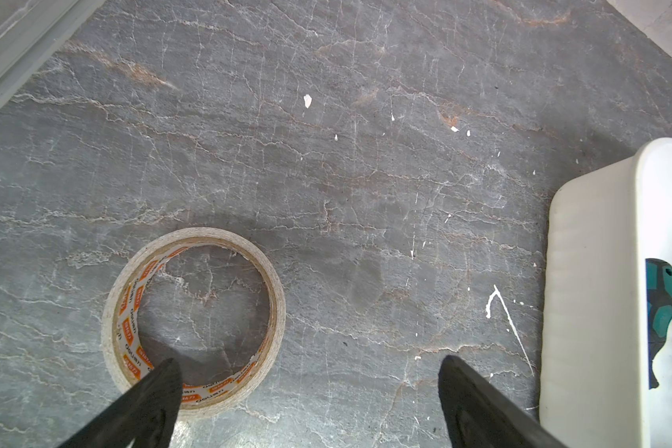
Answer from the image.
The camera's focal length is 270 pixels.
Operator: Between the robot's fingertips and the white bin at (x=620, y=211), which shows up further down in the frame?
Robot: the robot's fingertips
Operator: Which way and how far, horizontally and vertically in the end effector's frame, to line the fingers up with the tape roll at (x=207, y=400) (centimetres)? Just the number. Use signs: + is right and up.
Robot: [-5.3, -4.7]
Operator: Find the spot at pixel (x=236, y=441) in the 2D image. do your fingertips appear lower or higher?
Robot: higher
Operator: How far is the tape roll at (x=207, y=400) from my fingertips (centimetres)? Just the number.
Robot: 7.4
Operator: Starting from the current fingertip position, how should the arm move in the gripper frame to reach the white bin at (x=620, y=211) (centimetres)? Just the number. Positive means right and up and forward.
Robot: [20.6, 1.9, 10.0]
